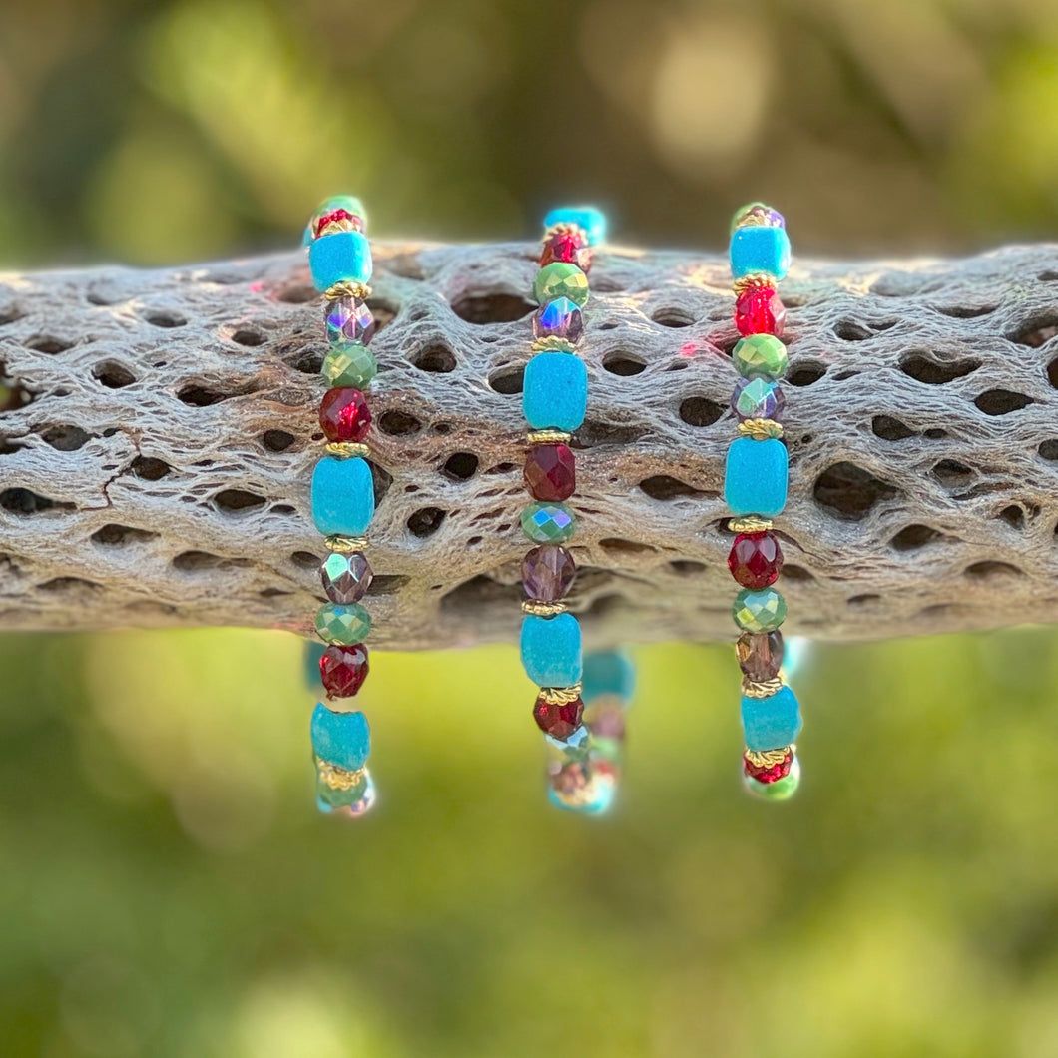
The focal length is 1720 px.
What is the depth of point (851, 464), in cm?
20.5
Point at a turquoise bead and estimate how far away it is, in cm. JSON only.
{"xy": [342, 496], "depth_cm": 19.6}
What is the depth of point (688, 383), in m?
0.202
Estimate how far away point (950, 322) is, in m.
0.203
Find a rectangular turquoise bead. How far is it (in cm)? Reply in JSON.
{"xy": [757, 477], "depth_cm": 19.2}
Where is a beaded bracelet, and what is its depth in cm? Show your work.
Position in the image: (341, 500)
Edges: (341, 196), (346, 813)
Span in the image = √((346 - 341)² + (813 - 196)²) = 617 px
Real span ≈ 7.2 cm
Depth = focal length × real span / span in the image = 1720 × 7.2 / 617 = 20.1 cm
